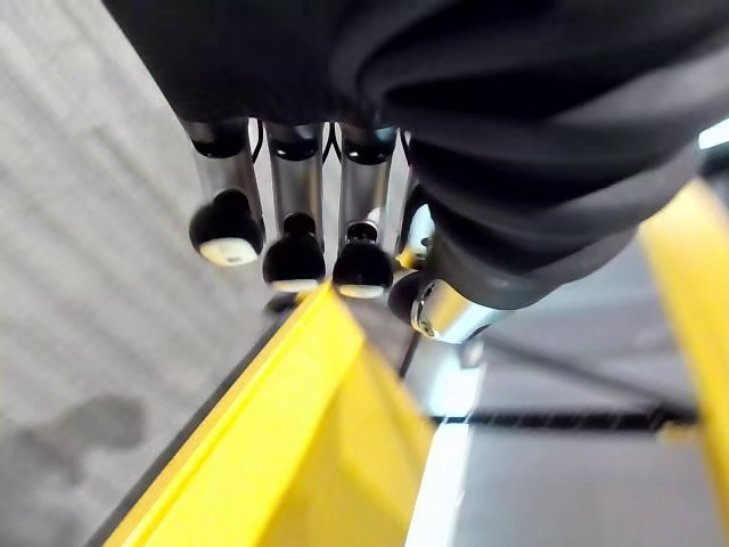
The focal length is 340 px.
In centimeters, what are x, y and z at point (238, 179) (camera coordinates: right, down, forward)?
(-4.7, -3.7, 12.0)

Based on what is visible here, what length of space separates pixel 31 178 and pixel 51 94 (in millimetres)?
188

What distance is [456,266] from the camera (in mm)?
99

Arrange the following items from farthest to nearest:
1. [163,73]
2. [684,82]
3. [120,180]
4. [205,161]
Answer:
[120,180]
[205,161]
[163,73]
[684,82]

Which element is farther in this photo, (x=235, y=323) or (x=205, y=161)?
(x=235, y=323)

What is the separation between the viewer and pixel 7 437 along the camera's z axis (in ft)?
1.597

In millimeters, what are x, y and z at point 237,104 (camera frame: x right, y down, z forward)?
(-32, -42, 81)

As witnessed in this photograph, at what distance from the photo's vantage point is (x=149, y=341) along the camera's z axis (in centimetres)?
71.3

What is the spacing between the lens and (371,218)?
14.7cm

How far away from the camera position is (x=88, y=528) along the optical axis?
0.546 m

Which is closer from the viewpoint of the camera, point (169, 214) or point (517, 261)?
point (517, 261)

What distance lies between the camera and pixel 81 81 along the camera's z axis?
0.699 meters

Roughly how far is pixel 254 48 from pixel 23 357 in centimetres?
71.6

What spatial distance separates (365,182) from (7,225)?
28.54 inches

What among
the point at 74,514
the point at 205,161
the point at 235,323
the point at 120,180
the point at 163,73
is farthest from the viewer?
the point at 235,323

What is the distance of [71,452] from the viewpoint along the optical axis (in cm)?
55.1

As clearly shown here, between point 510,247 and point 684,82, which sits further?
point 510,247

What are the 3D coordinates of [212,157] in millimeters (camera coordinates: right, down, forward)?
(-52, -41, 111)

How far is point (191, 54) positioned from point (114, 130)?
90.6 cm

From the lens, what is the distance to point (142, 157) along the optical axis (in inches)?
31.29

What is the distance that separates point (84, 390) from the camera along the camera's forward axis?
0.591 m

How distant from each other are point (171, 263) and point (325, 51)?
0.868 meters

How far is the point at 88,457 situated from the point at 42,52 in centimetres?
75.2
